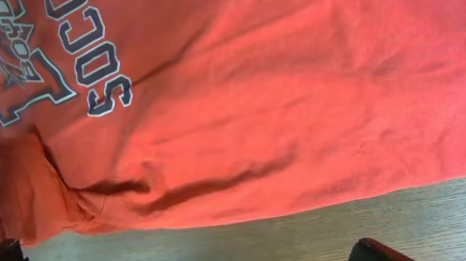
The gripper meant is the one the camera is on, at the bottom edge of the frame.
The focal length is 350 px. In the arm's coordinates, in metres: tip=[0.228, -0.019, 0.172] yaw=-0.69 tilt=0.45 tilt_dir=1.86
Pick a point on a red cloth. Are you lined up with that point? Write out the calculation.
Red cloth: at (321, 56)
Spot straight below the gripper: (277, 138)
Offset right in the picture ≈ 0.026 m
Offset up in the picture ≈ 0.059 m
Picture right, in the arm's axes = (cos(yaw), sin(yaw)) = (cos(-0.69), sin(-0.69)) = (0.771, -0.637)
Picture up, in the arm's axes = (-sin(yaw), cos(yaw)) = (0.637, 0.771)
Move = offset right * picture right + offset up * picture up = 0.026 * (0.771, -0.637) + 0.059 * (0.637, 0.771) = (0.058, 0.029) m
Goal = tip + move = (0.228, -0.019) + (0.058, 0.029) = (0.286, 0.010) m
Distance to move = sqrt(0.058^2 + 0.029^2) = 0.065 m
Lined up (within 0.02 m)? 0.065 >= 0.02, so no
